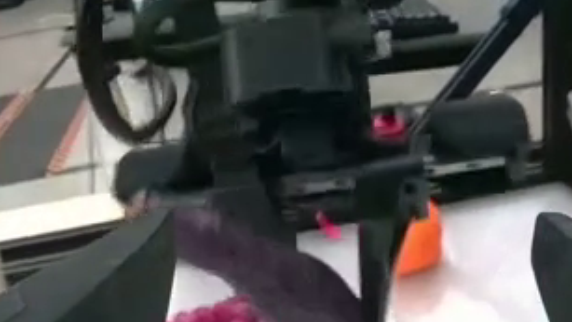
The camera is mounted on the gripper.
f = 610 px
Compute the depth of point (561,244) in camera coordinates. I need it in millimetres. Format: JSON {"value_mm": 96}
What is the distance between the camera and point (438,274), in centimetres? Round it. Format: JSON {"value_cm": 55}
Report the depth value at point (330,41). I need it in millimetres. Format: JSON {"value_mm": 228}
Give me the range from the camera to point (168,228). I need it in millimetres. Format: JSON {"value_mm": 106}
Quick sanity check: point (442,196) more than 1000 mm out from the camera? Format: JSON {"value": false}
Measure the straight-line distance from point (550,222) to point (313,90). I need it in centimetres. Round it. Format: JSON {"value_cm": 14}
